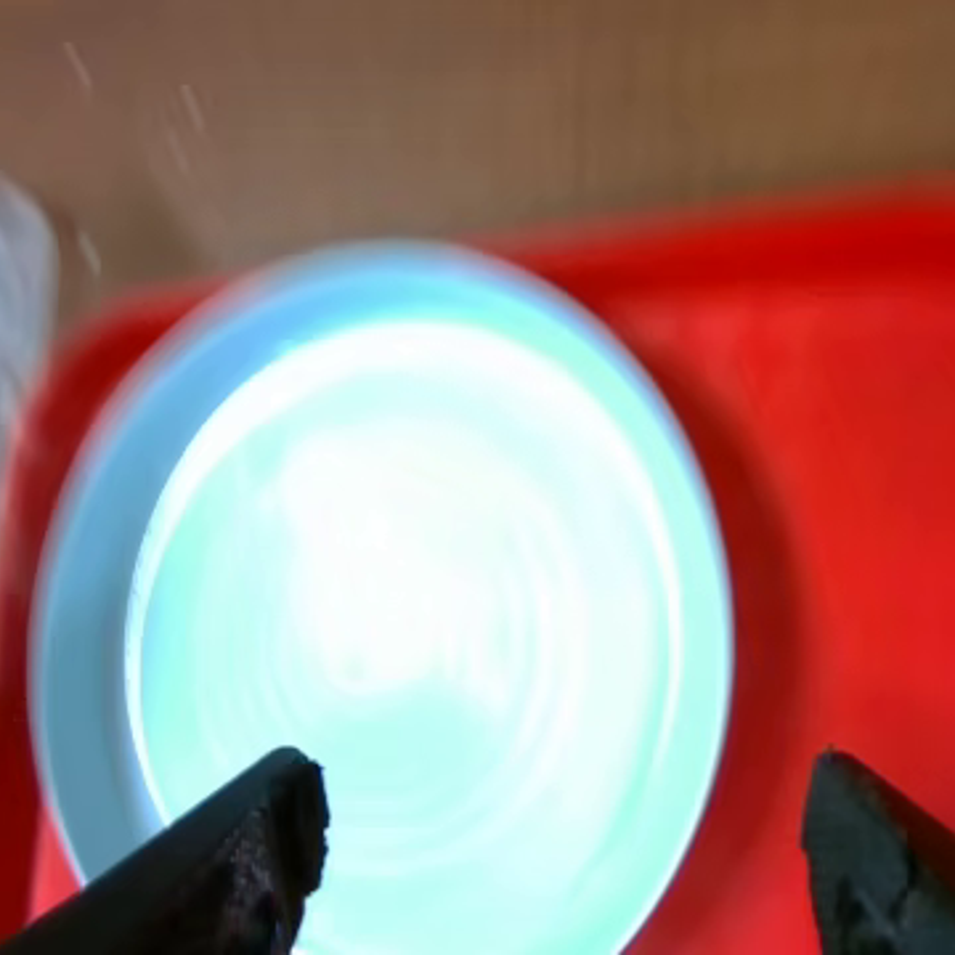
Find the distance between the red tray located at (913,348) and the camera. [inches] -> 7.3 inches
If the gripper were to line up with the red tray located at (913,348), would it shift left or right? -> Right
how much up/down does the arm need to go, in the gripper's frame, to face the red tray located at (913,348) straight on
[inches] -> Up 0.7 inches
